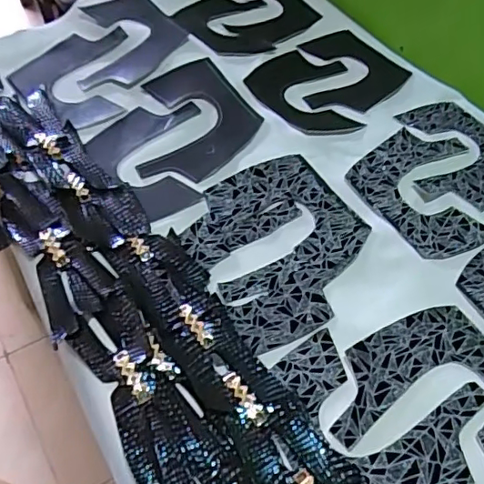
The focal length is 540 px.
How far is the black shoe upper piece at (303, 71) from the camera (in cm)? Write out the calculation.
Endpoints: (363, 41), (285, 121)
True size ≈ 16.8 cm
Apparent size = sqrt((363 - 285)^2 + (121 - 41)^2) = 112 px
Distance from the camera = focal length * true size / apparent size = 540 * 16.8 / 112 = 81.0 cm
